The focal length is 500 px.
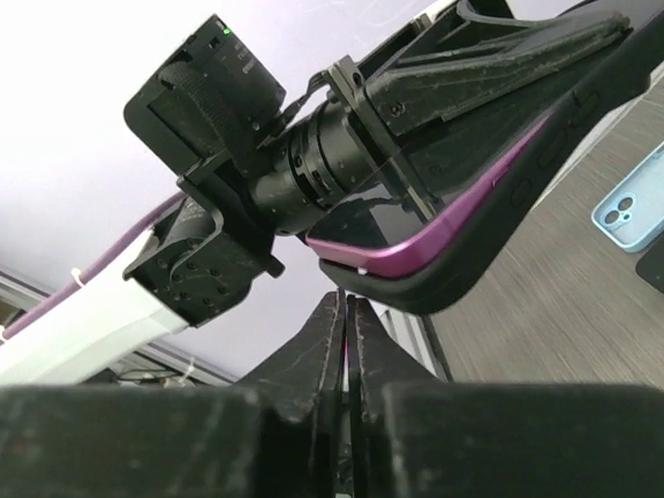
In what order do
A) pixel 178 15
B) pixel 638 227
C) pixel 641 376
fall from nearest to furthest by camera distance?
pixel 641 376 → pixel 638 227 → pixel 178 15

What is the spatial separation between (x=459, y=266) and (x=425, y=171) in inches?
1.87

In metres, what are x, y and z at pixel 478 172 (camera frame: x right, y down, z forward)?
(0.036, -0.019, 0.120)

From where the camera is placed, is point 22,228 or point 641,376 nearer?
point 641,376

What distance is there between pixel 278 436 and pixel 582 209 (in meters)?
0.57

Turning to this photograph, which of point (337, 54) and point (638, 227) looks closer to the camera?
point (638, 227)

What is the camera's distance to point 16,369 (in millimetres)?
357

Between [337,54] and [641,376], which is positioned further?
[337,54]

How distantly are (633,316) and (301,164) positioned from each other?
337mm

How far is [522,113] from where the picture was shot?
145mm

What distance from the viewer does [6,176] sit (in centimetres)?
62.8

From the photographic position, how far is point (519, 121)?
14.2cm

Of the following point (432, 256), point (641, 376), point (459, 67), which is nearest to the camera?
point (432, 256)

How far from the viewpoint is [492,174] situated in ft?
0.38

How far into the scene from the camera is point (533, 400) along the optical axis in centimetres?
3.3

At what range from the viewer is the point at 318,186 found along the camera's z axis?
247 millimetres

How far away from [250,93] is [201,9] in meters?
0.37

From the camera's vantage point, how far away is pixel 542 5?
1.866ft

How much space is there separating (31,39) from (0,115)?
0.329 feet

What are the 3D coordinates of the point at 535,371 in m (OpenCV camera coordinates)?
(0.198, 0.119, 0.474)

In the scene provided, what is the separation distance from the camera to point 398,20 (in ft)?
1.86

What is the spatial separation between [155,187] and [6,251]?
226 millimetres

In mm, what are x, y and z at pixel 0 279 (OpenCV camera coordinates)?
(-439, 41, 675)
